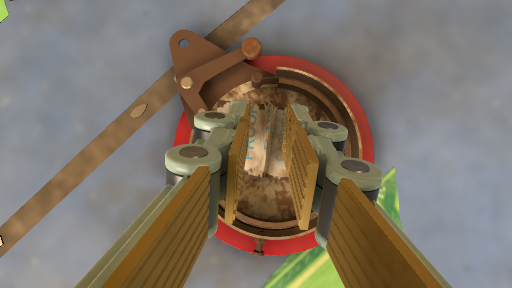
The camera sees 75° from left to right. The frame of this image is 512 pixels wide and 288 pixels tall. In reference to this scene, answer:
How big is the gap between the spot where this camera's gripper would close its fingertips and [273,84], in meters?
0.05

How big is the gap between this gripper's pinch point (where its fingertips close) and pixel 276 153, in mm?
36

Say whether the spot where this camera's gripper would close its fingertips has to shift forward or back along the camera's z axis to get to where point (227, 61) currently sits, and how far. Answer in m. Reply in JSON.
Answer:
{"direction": "forward", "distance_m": 0.026}

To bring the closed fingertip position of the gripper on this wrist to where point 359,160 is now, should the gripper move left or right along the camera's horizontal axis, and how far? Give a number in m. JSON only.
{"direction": "right", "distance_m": 0.034}

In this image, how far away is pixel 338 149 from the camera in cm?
16.9

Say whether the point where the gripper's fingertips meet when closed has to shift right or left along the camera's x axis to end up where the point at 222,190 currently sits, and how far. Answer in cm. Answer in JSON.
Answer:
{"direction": "left", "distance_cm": 2.2}

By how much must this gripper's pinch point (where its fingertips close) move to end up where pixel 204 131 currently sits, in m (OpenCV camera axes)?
(-0.032, -0.002, -0.034)

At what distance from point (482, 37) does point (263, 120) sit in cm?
18.6

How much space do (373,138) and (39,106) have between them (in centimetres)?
25.0

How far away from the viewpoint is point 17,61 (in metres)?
0.25

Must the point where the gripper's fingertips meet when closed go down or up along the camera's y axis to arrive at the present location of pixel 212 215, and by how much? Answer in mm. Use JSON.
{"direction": "down", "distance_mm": 32}

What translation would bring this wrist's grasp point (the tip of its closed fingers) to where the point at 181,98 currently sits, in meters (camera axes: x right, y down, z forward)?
(-0.059, -0.028, 0.034)

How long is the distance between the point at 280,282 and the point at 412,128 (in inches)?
5.92

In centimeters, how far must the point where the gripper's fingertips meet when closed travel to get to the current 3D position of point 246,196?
5.2

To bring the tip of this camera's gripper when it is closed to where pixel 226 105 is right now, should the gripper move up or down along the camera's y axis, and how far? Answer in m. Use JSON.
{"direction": "up", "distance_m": 0.023}

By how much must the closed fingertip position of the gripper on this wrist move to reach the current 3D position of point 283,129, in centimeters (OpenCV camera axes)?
(1.2, -0.6, 3.5)

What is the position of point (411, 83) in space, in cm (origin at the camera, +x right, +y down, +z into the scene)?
(11.9, -4.6, 25.6)

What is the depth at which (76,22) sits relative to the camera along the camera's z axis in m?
0.26

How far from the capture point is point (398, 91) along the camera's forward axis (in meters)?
0.26

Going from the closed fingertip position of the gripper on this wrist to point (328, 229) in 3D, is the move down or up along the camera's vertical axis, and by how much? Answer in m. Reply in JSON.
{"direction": "down", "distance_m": 0.037}
